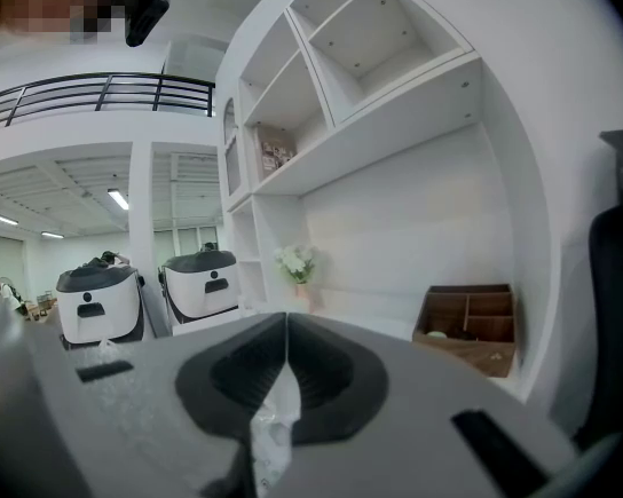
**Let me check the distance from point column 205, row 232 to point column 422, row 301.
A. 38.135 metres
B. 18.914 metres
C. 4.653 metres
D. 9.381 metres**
C

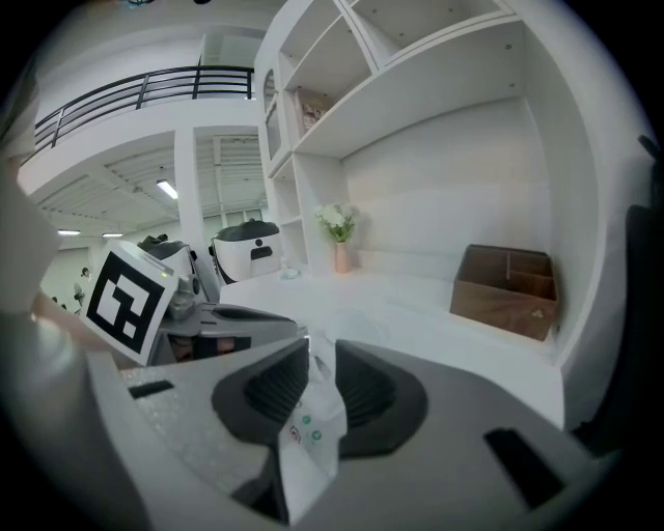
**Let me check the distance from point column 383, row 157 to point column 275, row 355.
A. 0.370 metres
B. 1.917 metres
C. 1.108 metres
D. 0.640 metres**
D

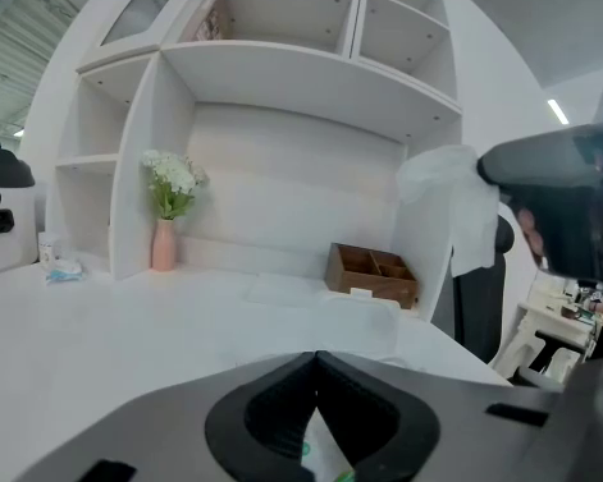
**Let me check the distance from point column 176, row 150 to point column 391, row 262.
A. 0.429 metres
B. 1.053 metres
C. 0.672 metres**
C

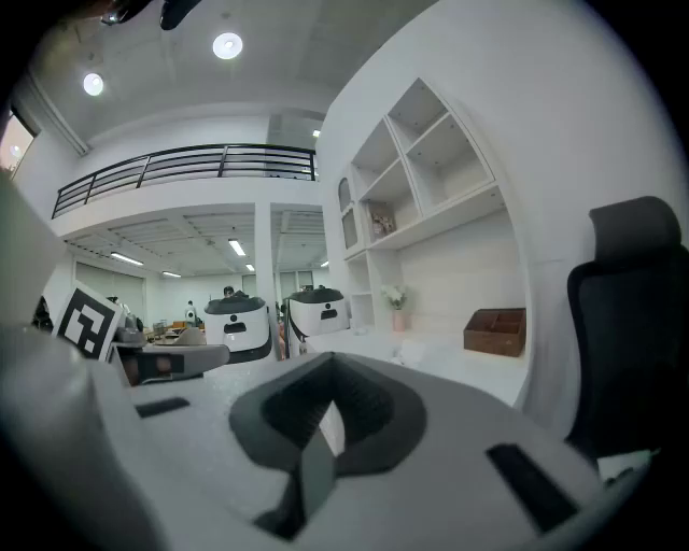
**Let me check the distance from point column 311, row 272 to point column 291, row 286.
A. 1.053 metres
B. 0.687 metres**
B

